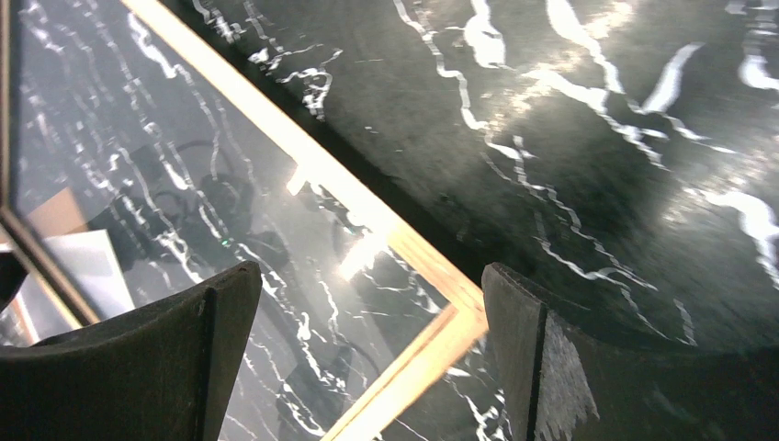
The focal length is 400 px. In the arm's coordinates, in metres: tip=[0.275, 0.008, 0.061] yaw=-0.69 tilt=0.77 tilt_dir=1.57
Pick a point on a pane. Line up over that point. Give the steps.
Pane: pixel (152, 163)
Going straight down, the gripper lands at: (415, 242)
Offset right in the image ≈ -0.215 m
Offset up in the image ≈ 0.018 m
Image right, in the arm's axes = (cos(yaw), sin(yaw)) = (cos(-0.69), sin(-0.69)) = (0.771, -0.637)
Image up, in the arm's axes = (-sin(yaw), cos(yaw)) = (0.637, 0.771)
Move = offset right × image right + offset up × image up = -0.215 × (0.771, -0.637) + 0.018 × (0.637, 0.771) = (-0.154, 0.151) m
Goal = tip + move = (0.275, 0.008) + (-0.154, 0.151) = (0.121, 0.159) m
Length of the move = √((-0.154)² + 0.151²) = 0.216 m
Lined up before moving (within 0.02 m)? 0.216 ≥ 0.02, so no
